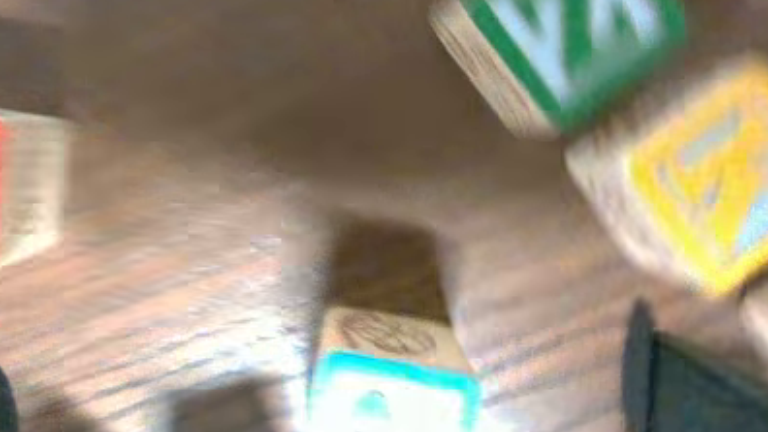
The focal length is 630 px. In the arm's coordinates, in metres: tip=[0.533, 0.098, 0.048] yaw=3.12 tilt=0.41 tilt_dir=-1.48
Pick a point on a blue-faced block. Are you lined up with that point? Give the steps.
Blue-faced block: at (392, 401)
Going straight down, the gripper lands at: (311, 360)
Offset right in the picture ≈ 0.015 m
Offset up in the picture ≈ -0.007 m
Picture right, in the arm's axes = (cos(yaw), sin(yaw)) = (cos(3.12), sin(3.12)) = (-1.000, 0.022)
Picture up, in the arm's axes = (-sin(yaw), cos(yaw)) = (-0.022, -1.000)
Move = offset right * picture right + offset up * picture up = 0.015 * (-1.000, 0.022) + (-0.007) * (-0.022, -1.000) = (-0.015, 0.007) m
New position = tip + move = (0.533, 0.098) + (-0.015, 0.007) = (0.518, 0.105) m
Distance to move = sqrt((-0.015)^2 + 0.007^2) = 0.017 m
Lined up (within 0.02 m)? 0.017 < 0.02, so yes
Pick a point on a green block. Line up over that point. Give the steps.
Green block: at (559, 16)
Going straight down, the gripper lands at: (311, 360)
Offset right in the picture ≈ 0.043 m
Offset up in the picture ≈ 0.063 m
Picture right, in the arm's axes = (cos(yaw), sin(yaw)) = (cos(3.12), sin(3.12)) = (-1.000, 0.022)
Picture up, in the arm's axes = (-sin(yaw), cos(yaw)) = (-0.022, -1.000)
Move = offset right * picture right + offset up * picture up = 0.043 * (-1.000, 0.022) + 0.063 * (-0.022, -1.000) = (-0.044, -0.062) m
New position = tip + move = (0.533, 0.098) + (-0.044, -0.062) = (0.489, 0.036) m
Distance to move = sqrt((-0.044)^2 + (-0.062)^2) = 0.076 m
Lined up already (within 0.02 m)? 0.076 >= 0.02, so no
